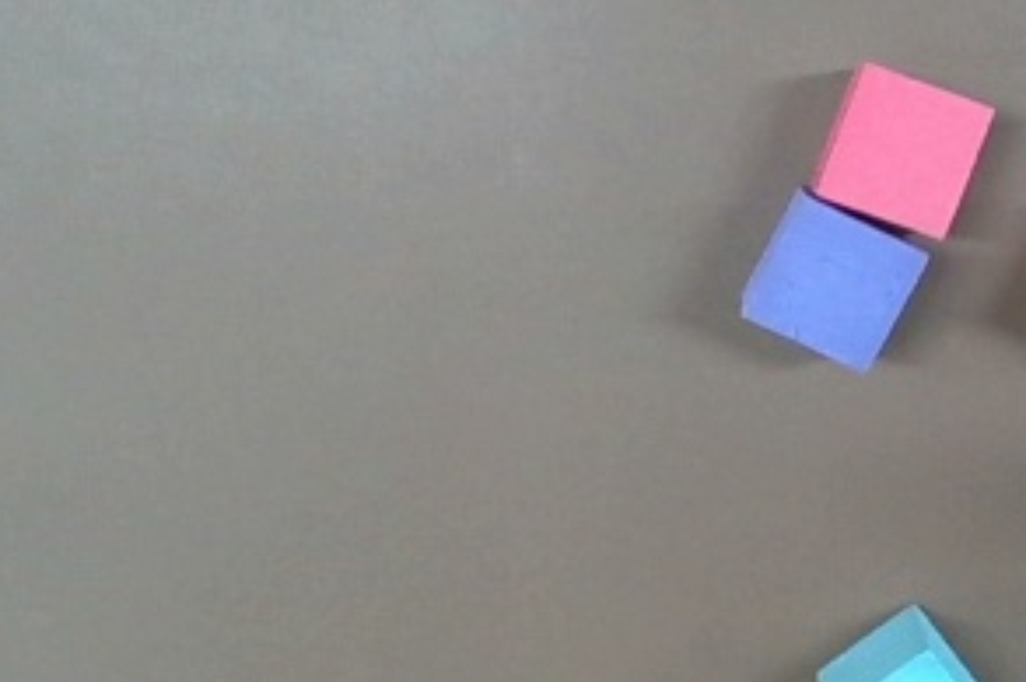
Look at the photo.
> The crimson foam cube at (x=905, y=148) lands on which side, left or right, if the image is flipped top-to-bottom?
right
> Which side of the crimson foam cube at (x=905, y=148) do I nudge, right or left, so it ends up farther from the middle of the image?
left
